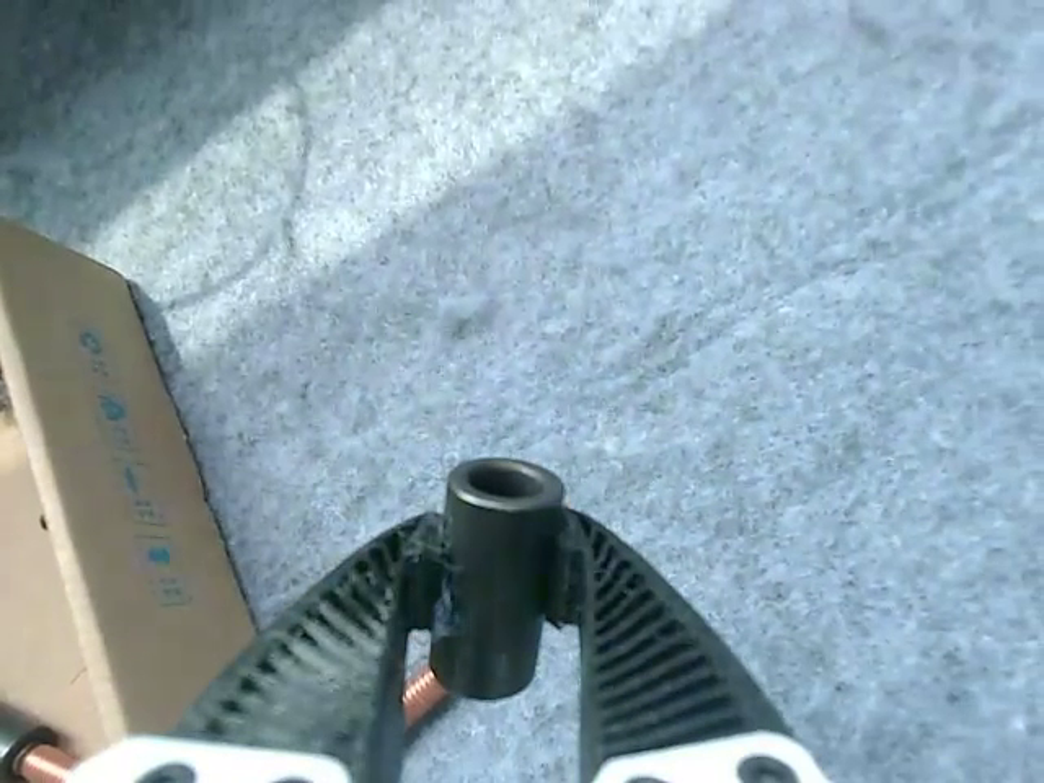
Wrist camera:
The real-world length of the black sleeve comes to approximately 3.7 cm.
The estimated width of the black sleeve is 1.7 cm.
